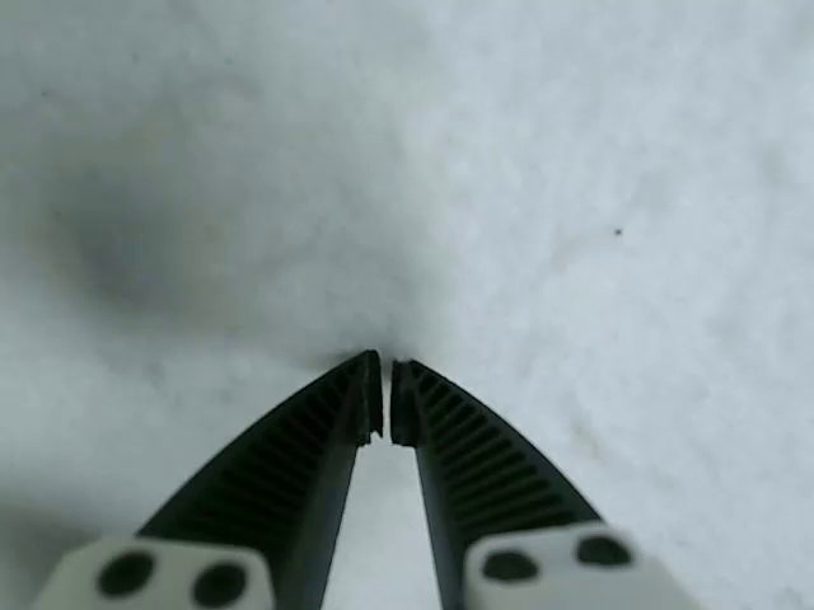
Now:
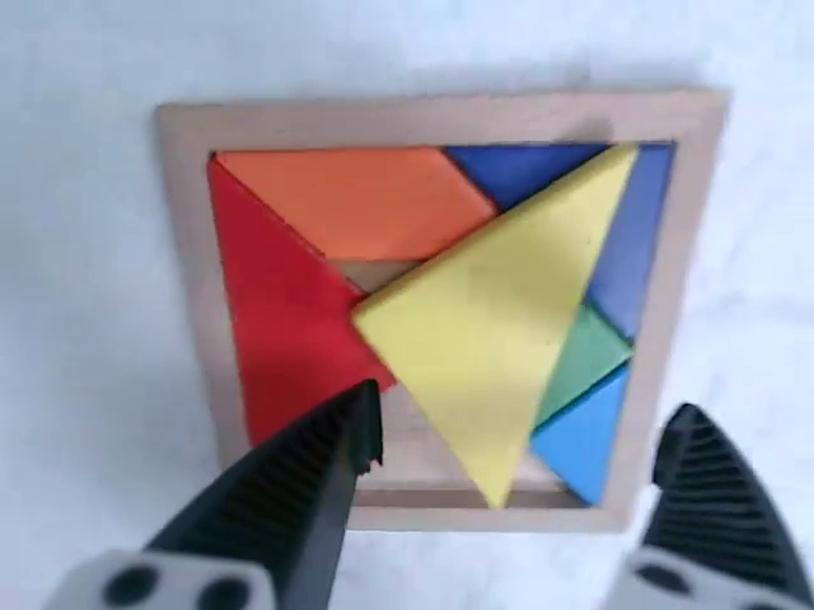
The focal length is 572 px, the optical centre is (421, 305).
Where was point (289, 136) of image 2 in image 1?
out of view
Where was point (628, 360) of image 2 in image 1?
out of view
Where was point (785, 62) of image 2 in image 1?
out of view
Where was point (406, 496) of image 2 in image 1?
out of view
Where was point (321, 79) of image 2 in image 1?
out of view
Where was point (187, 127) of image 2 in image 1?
out of view
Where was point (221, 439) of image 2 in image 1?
out of view
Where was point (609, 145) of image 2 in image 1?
out of view
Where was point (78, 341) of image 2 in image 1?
out of view
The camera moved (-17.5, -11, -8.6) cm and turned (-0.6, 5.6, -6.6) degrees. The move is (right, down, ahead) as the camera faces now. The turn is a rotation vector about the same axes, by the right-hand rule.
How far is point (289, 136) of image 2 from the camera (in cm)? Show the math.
Match in image 1: out of view, so can't triangulate
Estimated depth ~ 11.5 cm
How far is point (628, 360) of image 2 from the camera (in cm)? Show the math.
Match in image 1: out of view, so can't triangulate
Estimated depth ~ 14.1 cm
